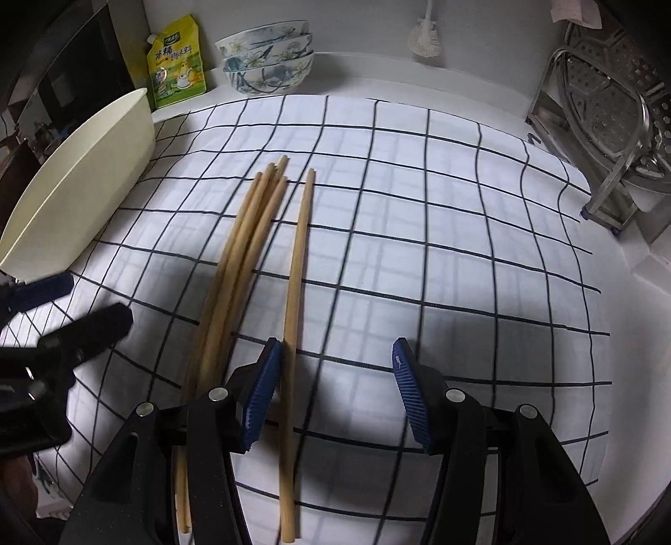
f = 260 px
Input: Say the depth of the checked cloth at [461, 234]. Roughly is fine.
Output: 155 mm, roughly.
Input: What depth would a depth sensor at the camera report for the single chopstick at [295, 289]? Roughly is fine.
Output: About 138 mm.
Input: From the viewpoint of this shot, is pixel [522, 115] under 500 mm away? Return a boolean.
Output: true
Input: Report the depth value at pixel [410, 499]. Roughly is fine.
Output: Its depth is about 89 mm.
